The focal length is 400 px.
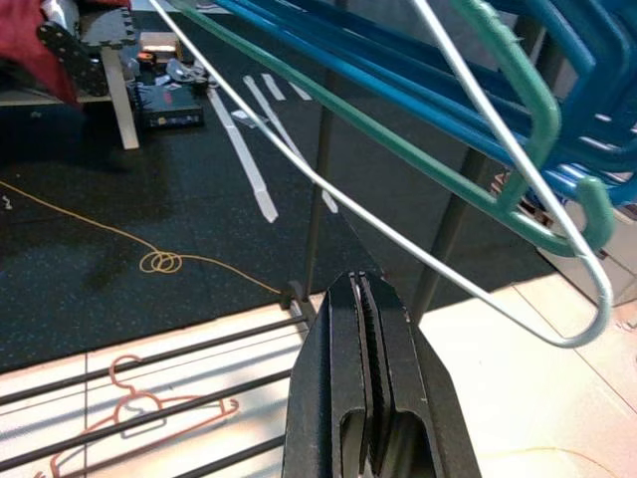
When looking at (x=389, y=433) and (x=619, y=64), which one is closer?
(x=389, y=433)

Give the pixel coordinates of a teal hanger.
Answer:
(418, 165)

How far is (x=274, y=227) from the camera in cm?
112.7

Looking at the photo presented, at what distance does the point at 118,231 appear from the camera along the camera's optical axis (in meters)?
1.04

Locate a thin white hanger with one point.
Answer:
[397,239]

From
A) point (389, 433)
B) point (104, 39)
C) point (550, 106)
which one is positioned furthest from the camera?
point (104, 39)

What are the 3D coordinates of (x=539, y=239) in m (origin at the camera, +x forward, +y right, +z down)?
(0.155, 0.085, 0.002)

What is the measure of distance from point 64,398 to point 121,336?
144 mm

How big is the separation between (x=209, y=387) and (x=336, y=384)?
2.628ft

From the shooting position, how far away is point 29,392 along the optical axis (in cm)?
61.9

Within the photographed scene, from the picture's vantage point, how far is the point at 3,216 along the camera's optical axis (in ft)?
3.35

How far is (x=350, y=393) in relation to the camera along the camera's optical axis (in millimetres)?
68

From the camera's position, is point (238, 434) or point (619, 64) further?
point (238, 434)

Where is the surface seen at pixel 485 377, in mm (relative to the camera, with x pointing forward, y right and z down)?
(871, 360, 313)

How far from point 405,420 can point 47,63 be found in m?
1.15

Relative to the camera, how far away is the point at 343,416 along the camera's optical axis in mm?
64

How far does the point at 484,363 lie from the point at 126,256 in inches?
34.50

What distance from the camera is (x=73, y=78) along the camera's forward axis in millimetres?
927

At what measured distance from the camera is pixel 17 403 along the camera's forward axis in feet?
2.36
